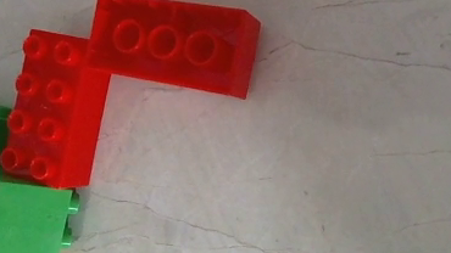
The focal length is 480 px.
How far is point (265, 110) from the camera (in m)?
0.19
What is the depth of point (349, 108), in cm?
18.3
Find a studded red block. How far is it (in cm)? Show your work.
Location: (54, 121)
Edges: (42, 182), (71, 37)
Size in pixels = sqrt((71 - 42)**2 + (182 - 37)**2) = 148 px
Physical size ~ 6.1 cm
Depth = focal length * physical size / size in pixels = 480 * 6.1 / 148 = 19.8 cm
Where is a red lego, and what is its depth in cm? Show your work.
Location: (171, 41)
Edges: (92, 25), (254, 56)
Size in pixels = sqrt((254 - 92)**2 + (56 - 25)**2) = 165 px
Physical size ~ 6.7 cm
Depth = focal length * physical size / size in pixels = 480 * 6.7 / 165 = 19.5 cm
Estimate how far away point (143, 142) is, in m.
0.21
